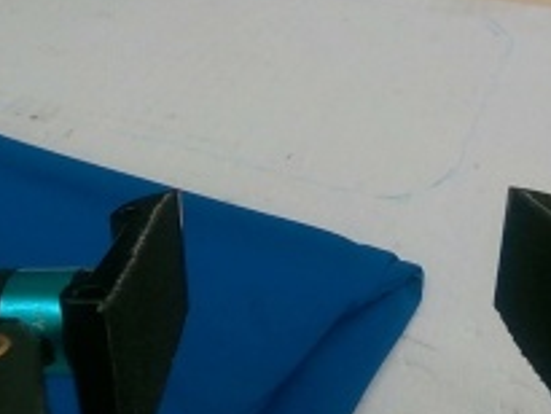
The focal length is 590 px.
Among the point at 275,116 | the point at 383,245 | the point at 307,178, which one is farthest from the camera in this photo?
the point at 275,116

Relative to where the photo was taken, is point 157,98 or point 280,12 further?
point 280,12

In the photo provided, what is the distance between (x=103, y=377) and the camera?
0.074 m

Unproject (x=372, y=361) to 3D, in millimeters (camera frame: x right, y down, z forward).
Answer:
(33, 52, 194)

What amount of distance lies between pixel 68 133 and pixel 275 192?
0.129m

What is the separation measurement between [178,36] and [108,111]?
88mm

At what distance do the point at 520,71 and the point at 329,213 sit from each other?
0.148 metres

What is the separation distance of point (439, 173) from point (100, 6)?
29.9 cm

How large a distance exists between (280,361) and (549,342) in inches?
4.53

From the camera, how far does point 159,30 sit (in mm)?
399

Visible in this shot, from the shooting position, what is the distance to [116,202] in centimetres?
26.6

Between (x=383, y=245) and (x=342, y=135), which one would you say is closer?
(x=383, y=245)

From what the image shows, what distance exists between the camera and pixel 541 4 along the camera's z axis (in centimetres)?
37.0

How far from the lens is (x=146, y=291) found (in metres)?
0.087

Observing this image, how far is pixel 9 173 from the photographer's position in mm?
292

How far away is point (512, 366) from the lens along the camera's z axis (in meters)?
0.190

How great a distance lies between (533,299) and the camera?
9.3 centimetres

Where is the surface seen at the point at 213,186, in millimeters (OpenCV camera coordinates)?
(-29, -9, 273)

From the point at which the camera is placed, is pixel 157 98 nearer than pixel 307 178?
No

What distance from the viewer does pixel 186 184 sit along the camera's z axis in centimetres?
27.8

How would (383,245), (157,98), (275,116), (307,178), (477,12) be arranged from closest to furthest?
(383,245) → (307,178) → (275,116) → (157,98) → (477,12)

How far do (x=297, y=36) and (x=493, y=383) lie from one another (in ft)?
0.835

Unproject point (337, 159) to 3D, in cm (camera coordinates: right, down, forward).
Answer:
(2.9, -2.2, 27.8)
